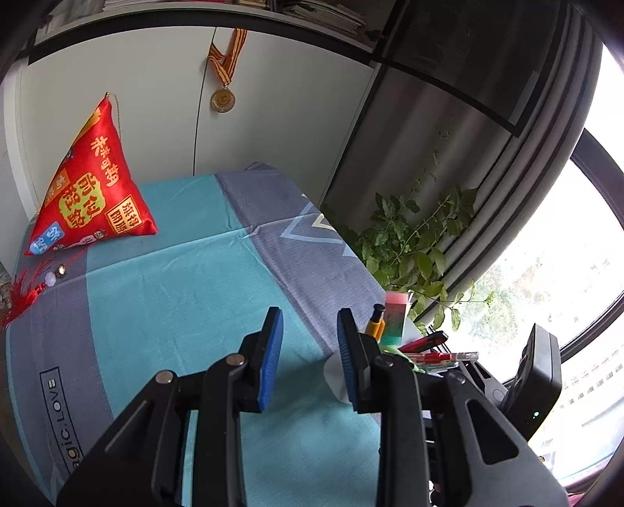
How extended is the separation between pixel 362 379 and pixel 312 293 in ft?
0.807

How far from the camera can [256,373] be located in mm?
73

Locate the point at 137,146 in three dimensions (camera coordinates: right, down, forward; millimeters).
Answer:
(-441, -272, 432)

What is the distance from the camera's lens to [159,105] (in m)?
0.391

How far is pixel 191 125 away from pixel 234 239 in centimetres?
39.4

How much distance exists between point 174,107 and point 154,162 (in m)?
0.159

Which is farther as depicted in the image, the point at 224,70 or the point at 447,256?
the point at 447,256

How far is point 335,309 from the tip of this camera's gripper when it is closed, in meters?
0.186

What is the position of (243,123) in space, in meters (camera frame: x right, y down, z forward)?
(-0.192, -0.361, 0.563)

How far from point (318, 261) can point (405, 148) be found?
57.4cm

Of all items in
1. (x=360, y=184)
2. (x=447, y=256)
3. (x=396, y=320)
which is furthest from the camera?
(x=360, y=184)

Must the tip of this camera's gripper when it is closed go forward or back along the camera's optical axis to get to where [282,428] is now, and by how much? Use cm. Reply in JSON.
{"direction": "forward", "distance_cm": 5.9}

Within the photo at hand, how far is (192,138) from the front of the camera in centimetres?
51.4

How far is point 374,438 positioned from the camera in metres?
0.203

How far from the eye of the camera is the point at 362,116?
2.537 ft

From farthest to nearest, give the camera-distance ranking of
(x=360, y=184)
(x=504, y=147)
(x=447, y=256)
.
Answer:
(x=360, y=184), (x=447, y=256), (x=504, y=147)

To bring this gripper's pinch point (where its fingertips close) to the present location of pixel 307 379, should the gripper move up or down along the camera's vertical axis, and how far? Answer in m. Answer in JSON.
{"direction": "down", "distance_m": 0.100}

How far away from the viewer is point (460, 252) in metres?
0.633

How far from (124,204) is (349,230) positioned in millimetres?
607

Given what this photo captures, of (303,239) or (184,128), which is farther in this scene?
(184,128)

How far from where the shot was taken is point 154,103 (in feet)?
1.249

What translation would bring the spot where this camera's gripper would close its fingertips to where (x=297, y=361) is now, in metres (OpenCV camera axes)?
(-0.017, 0.083, 0.116)

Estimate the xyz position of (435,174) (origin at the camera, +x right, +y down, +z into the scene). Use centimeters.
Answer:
(36.3, -24.1, 62.1)

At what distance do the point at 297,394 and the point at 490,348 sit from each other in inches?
37.82

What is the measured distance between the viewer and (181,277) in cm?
26.5

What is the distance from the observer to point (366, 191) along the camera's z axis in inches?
34.46
